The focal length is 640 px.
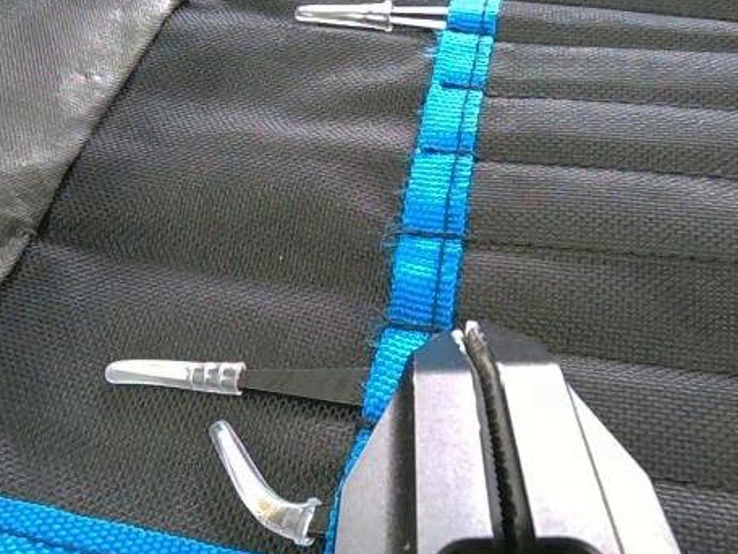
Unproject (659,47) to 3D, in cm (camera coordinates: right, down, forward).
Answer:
(6.5, -5.1, 14.0)

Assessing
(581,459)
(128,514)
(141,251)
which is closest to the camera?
(581,459)

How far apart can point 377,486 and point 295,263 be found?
0.197 ft

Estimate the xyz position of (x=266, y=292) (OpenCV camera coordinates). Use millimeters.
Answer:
(-18, 3, 114)

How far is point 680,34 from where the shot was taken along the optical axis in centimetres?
14.3

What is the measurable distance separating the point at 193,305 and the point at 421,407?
0.188 feet

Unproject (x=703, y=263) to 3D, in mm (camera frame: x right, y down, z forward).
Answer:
(58, -2, 107)

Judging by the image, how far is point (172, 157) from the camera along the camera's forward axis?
5.19 inches

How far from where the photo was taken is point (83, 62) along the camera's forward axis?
14.7 centimetres

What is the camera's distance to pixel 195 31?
0.509ft

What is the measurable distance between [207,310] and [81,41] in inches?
3.13

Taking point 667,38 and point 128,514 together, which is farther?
point 667,38

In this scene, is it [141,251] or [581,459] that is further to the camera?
[141,251]

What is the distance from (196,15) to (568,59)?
9.0 cm

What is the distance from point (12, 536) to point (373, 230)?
0.07 metres

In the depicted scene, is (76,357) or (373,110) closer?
(76,357)

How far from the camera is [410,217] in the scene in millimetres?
118

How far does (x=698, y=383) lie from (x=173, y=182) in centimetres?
10.2

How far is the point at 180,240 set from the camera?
122 millimetres

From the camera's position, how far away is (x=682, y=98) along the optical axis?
0.13m

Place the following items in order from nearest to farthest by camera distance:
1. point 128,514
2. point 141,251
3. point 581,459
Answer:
point 581,459 → point 128,514 → point 141,251

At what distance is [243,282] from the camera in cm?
11.6

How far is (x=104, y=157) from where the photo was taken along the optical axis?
13.3 centimetres
